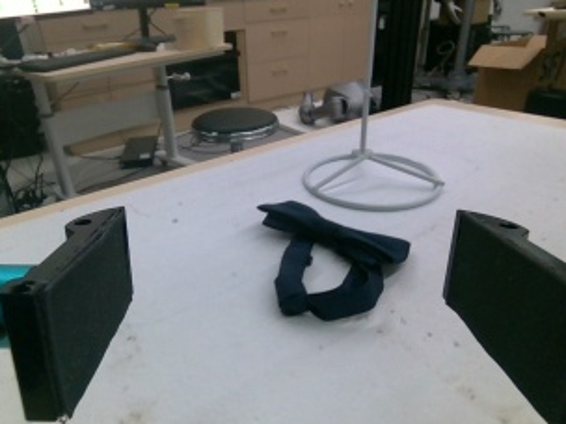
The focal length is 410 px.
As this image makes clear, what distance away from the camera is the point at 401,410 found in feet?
0.647

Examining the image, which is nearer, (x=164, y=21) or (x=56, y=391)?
(x=56, y=391)

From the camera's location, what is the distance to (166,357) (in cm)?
22.3

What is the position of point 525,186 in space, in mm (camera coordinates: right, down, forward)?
(233, -24, 410)

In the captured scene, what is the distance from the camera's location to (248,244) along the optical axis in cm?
32.5

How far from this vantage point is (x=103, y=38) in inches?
86.47

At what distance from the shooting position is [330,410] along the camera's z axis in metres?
0.197

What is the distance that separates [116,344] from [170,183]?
0.773ft

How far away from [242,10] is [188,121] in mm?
810

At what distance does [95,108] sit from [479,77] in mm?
1888

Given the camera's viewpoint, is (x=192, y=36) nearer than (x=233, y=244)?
No

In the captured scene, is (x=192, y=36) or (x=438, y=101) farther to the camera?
(x=192, y=36)

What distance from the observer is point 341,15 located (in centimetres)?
309.0

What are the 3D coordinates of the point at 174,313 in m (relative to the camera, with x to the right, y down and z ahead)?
(-0.070, 0.065, 0.255)

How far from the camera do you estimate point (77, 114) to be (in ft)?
5.431

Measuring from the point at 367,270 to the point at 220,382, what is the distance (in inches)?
4.65

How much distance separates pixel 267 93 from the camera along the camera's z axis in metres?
2.989
